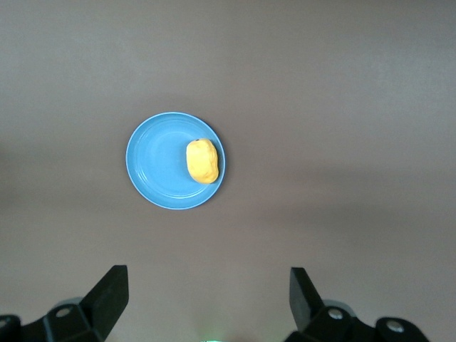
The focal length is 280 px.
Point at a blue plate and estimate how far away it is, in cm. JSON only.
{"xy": [159, 174], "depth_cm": 57.1}
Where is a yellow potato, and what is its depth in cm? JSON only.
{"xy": [201, 152], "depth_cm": 51.6}
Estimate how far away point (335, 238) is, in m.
0.590
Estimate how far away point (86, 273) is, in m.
0.635
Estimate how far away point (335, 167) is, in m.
0.558
